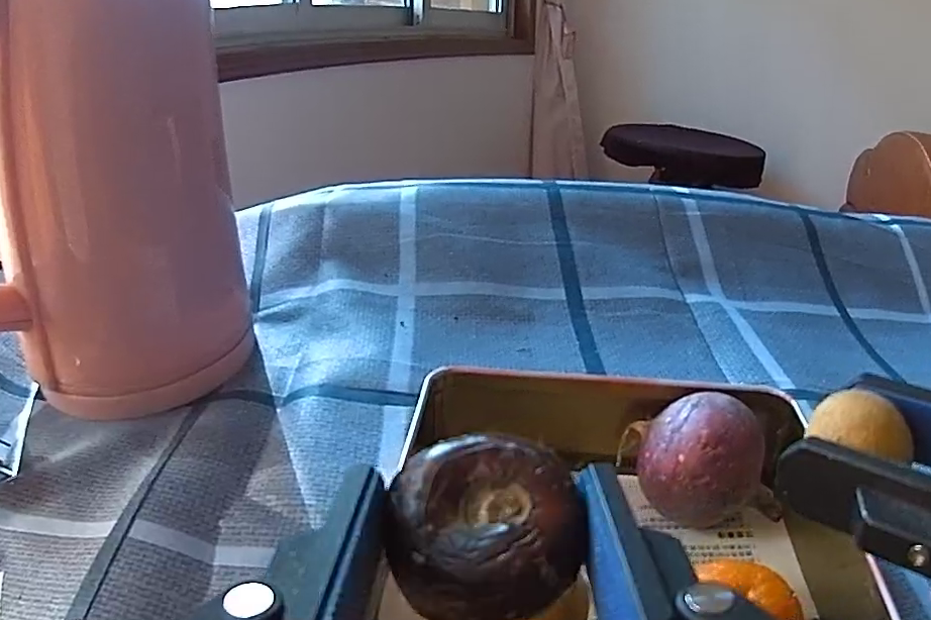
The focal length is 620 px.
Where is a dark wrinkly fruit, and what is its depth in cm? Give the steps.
Position in the image: (486, 527)
Edges: (389, 565), (581, 496)
Span in the image = sqrt((581 - 389)**2 + (565 - 496)**2) = 204 px
Real span ~ 3.8 cm
Distance from the camera = focal length * real span / span in the image = 620 * 3.8 / 204 = 11.5 cm
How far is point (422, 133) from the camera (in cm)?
177.1
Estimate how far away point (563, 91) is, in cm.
230.6
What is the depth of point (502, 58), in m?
2.09
